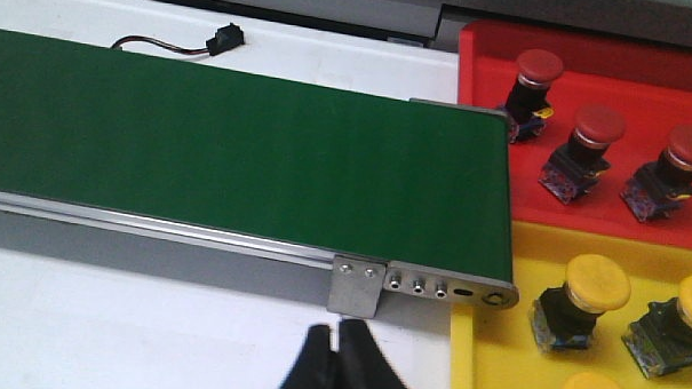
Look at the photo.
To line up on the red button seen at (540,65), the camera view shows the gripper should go up.
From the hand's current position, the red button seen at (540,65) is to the right.
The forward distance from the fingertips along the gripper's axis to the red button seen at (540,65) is 0.376 meters.
